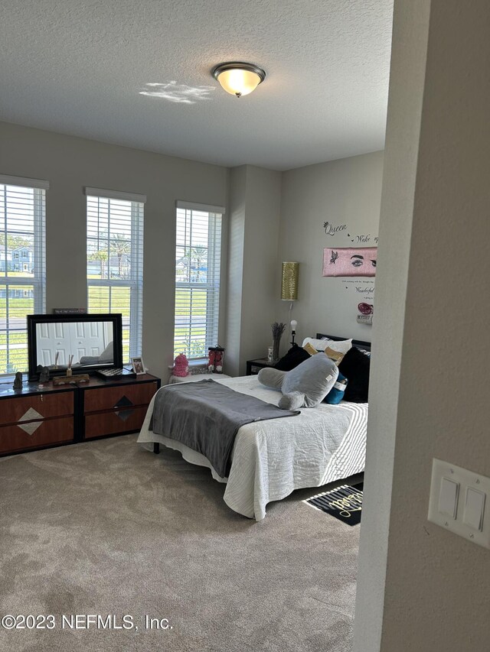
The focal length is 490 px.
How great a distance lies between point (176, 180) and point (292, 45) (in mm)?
2791

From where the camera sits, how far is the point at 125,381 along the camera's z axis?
4.52m

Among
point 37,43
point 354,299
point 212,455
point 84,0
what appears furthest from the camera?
point 354,299

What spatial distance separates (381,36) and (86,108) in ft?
7.41

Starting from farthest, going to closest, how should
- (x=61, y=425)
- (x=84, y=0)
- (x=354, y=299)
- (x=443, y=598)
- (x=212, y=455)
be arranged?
(x=354, y=299)
(x=61, y=425)
(x=212, y=455)
(x=84, y=0)
(x=443, y=598)

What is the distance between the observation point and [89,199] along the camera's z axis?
15.5ft

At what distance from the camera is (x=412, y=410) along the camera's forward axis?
0.93 meters

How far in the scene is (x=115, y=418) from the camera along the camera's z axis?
14.6 ft

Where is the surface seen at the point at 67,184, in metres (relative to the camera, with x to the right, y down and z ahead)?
(-1.65, -1.32, 4.56)

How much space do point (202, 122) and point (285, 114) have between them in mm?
699

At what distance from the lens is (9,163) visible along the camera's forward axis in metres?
4.25

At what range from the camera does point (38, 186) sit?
438 centimetres

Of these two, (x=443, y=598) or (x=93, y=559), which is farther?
(x=93, y=559)

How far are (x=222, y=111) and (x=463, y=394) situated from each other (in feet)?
11.1

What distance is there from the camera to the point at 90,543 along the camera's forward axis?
2762 mm

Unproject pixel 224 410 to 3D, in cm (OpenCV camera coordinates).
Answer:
(-14, 60, 349)

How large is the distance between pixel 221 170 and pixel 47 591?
14.7ft

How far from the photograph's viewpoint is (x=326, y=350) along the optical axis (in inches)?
177

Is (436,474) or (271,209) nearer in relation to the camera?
(436,474)

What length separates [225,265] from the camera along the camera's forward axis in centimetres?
576

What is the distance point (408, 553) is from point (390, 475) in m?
0.15

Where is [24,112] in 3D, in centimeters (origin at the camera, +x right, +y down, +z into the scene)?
(-175, -169, 388)
